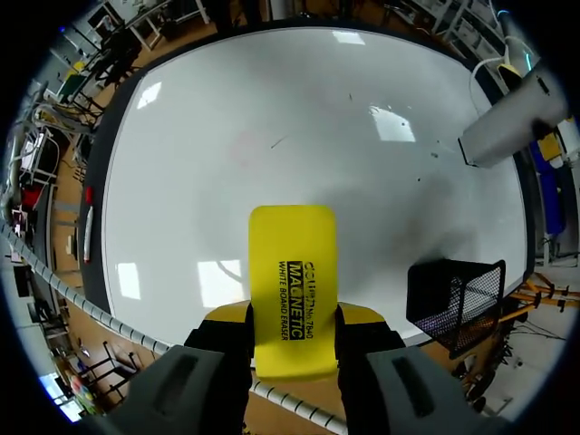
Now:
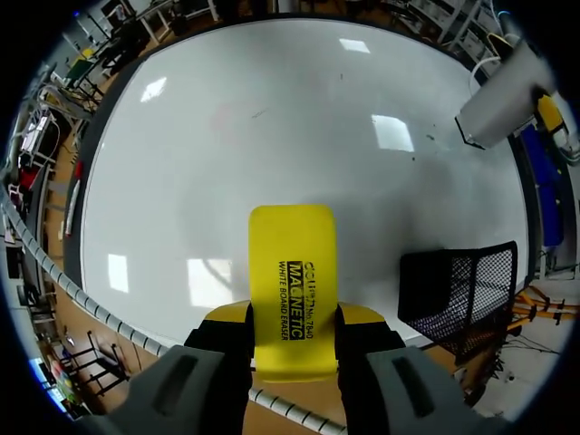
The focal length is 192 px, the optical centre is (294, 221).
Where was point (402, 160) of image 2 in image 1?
[410, 182]
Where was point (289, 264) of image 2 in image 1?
moved
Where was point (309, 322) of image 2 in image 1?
moved
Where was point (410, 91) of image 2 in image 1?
[416, 107]
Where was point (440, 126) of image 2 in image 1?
[443, 138]
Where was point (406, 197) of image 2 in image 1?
[413, 216]
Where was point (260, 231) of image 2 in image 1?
moved
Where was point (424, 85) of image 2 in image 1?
[428, 97]
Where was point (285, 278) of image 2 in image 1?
moved
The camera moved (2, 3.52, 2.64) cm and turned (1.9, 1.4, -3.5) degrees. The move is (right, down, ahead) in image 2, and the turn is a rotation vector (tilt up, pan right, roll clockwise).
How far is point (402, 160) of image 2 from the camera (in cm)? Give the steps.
In image 1: (410, 182)
Lens distortion: too large to triangulate
Depth by eye ≈ 18.1 cm
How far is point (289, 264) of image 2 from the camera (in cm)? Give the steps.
In image 1: it moved, so can't triangulate
Depth by eye ≈ 9.3 cm
